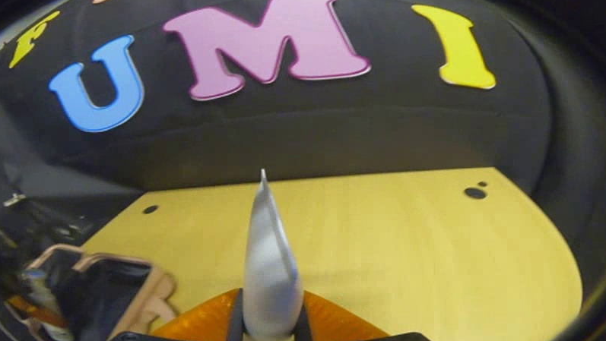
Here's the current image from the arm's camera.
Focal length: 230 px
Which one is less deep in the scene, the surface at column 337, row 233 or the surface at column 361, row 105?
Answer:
the surface at column 337, row 233
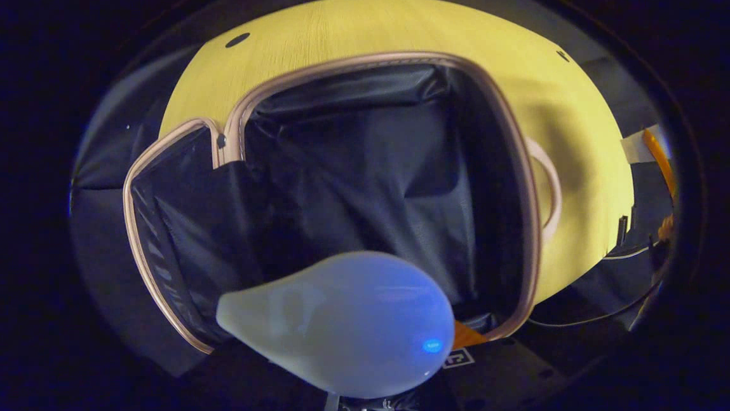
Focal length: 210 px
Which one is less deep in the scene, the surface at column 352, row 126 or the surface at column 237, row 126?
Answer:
the surface at column 237, row 126
